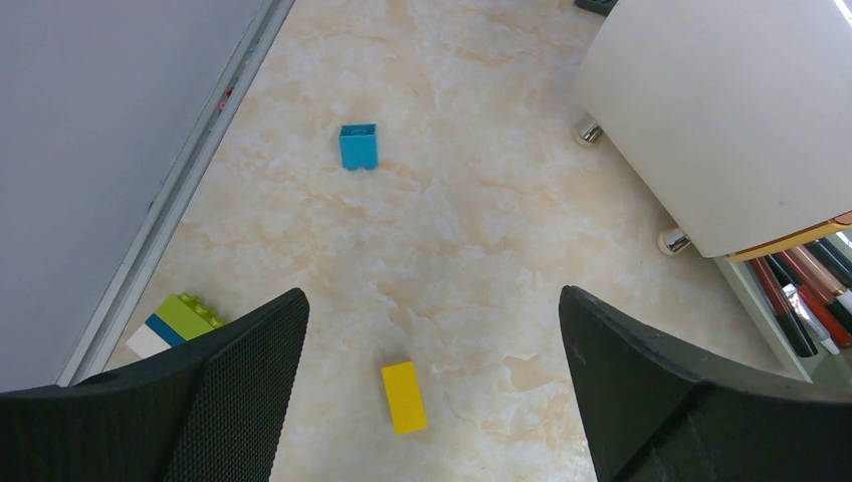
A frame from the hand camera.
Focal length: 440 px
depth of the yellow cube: 33 cm
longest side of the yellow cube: 5 cm
